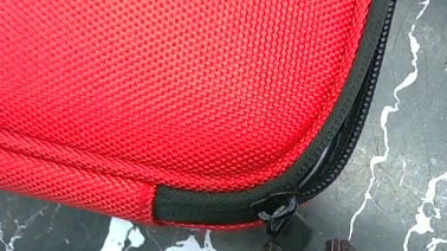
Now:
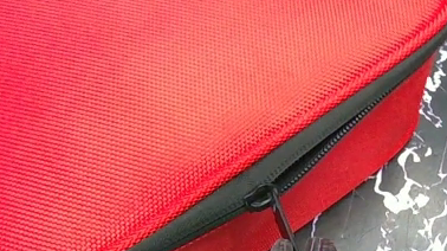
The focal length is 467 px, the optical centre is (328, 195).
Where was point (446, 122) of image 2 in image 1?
out of view
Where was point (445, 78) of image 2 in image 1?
out of view
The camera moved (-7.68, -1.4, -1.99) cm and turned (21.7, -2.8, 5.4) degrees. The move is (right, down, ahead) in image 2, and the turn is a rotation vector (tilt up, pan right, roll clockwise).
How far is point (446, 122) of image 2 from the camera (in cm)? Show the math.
Match in image 1: out of view, so can't triangulate
Depth ≈ 27.7 cm
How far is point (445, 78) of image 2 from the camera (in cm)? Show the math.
Match in image 1: out of view, so can't triangulate
Depth ≈ 28.9 cm
